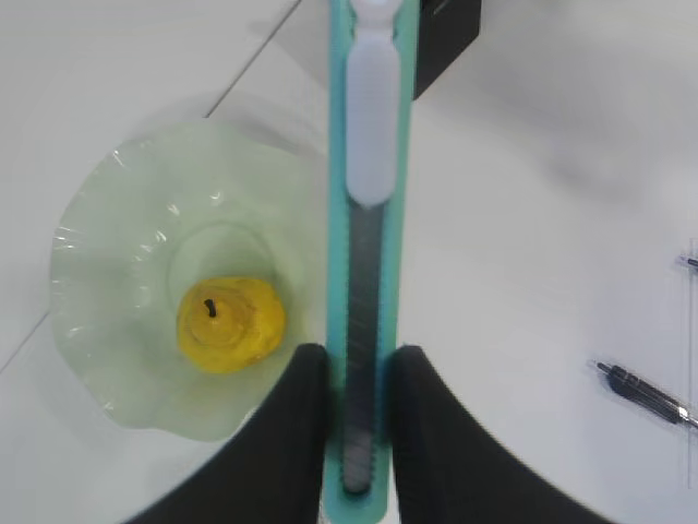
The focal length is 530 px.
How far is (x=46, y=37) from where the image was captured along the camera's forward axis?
482mm

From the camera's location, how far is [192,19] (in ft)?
1.49

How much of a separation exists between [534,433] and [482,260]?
123 millimetres

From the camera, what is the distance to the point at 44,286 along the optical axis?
0.46 m

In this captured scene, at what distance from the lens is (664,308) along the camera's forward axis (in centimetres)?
36.0

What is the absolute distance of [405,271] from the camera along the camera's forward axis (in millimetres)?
397

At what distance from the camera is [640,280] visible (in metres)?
0.36

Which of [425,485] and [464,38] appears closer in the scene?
[425,485]

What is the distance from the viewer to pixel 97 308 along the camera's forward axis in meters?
0.40

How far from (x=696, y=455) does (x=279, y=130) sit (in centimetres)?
36.8

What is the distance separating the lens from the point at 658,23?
382 millimetres

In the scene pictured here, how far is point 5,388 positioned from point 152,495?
15.7cm

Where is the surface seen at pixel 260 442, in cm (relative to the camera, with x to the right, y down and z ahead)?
(-1.3, 2.9, 8.0)

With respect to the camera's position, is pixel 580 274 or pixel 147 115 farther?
pixel 147 115

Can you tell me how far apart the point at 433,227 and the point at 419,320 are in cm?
6.9

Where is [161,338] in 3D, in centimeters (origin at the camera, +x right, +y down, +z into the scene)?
(-14.8, 7.4, 42.3)

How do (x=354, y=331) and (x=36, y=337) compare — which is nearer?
(x=354, y=331)

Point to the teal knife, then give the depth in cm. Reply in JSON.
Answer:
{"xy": [369, 251], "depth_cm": 9.9}
